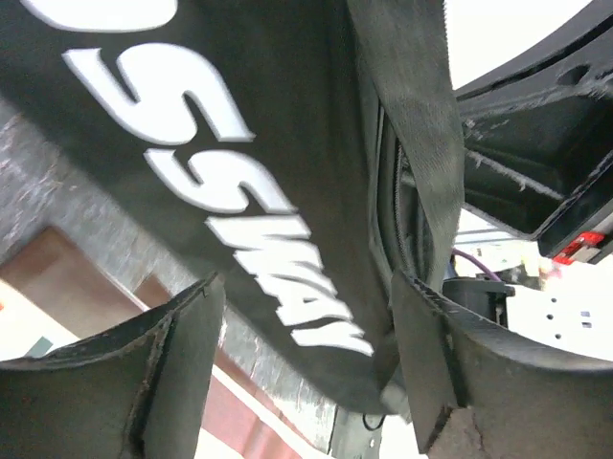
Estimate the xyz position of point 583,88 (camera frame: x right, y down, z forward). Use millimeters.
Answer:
(82, -43, 112)

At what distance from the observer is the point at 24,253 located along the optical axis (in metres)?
0.16

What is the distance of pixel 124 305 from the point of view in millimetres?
200

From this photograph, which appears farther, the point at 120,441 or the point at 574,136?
the point at 574,136

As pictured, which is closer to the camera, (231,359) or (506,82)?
(506,82)

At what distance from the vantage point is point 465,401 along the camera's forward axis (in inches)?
3.01

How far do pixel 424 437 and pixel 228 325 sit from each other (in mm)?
183

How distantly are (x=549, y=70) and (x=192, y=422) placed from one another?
0.16 meters

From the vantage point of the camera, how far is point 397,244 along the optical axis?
0.18 meters

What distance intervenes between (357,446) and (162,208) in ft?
1.08

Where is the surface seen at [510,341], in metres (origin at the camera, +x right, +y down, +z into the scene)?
(0.044, 0.024, 0.081)

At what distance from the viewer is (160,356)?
0.281 ft

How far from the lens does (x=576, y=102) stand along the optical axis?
0.12 meters

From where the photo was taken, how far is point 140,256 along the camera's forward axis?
0.21m

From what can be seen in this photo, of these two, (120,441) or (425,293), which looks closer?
(120,441)

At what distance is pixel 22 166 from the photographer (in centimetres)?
16.7

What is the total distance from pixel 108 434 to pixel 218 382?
7.77 inches

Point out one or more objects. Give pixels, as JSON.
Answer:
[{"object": "bag", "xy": [239, 142]}]
